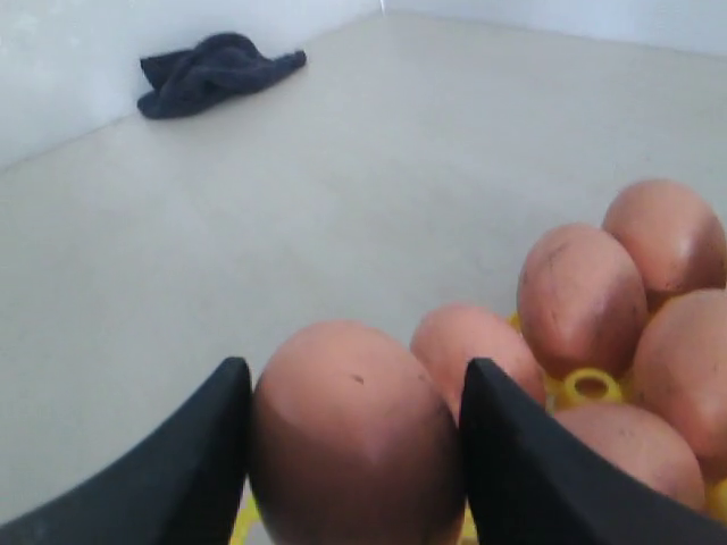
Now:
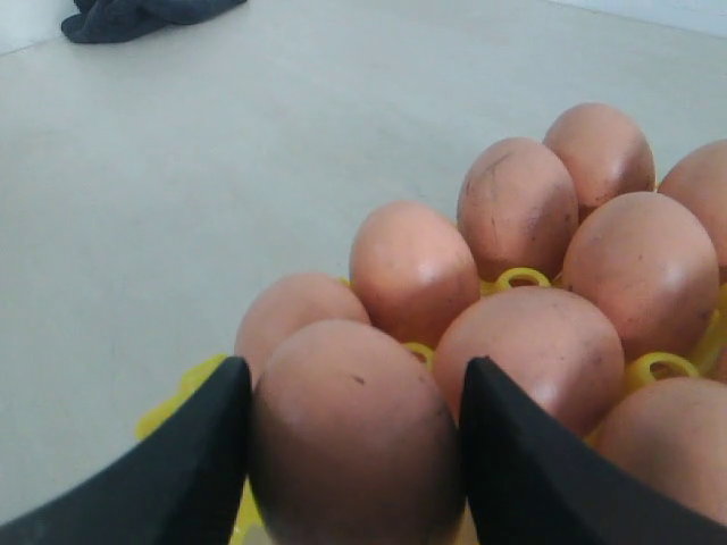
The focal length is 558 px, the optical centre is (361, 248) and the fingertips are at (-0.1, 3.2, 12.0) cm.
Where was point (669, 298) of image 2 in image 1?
out of view
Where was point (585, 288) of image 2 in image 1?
[657, 401]
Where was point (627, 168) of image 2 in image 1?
[697, 249]
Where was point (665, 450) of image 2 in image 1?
out of view
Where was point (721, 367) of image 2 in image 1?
out of view
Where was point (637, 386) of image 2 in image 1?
[721, 514]
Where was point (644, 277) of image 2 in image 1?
[720, 391]
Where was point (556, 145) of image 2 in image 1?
[616, 228]
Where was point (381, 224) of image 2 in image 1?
[437, 327]
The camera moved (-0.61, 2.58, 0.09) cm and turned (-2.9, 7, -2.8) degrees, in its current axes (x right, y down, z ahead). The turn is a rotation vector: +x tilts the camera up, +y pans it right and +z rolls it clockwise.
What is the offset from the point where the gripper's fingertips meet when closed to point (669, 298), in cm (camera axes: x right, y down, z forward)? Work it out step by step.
Match in image 1: out of view, so can't triangulate
Depth ≈ 16.0 cm
Right of the camera = (x − centre x) × depth / focal length = (669 − 361) × 16.0 / 558 = 8.8 cm
Down from the camera = (y − centre y) × depth / focal length = (298 − 248) × 16.0 / 558 = 1.4 cm
From the fingertips = (right, down, depth) − fingertips = (8.8, 1.4, 16.0) − (-0.1, 3.2, 12.0) = (8.9, -1.8, 4.0) cm
Between the fingers? no
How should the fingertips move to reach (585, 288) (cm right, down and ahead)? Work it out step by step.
Match in image 1: (657, 401)
Lens distortion: small
With the camera's turn undone = (657, 401) rotated by (2.9, -7, 2.8) degrees = (565, 375)
Shift in y = 375 − 288 = 87 px
Pixels from centre = 375 − 248 = 127 px
Depth = (focal length × move down − pixels from centre × move ahead) / shift = (558 × 2.58 − 127 × 0.09) / 87 = (1439.64 − 11.43) / 87 = 1428.21 / 87 = 16.4 cm
Right of the camera = (x − centre x) × depth / focal length = (585 − 361) × 16.4 / 558 = 6.6 cm
Down from the camera = (y − centre y) × depth / focal length = (288 − 248) × 16.4 / 558 = 1.2 cm
From the fingertips = (right, down, depth) − fingertips = (6.6, 1.2, 16.4) − (-0.1, 3.2, 12.0) = (6.7, -2.0, 4.4) cm
Between the fingers? no
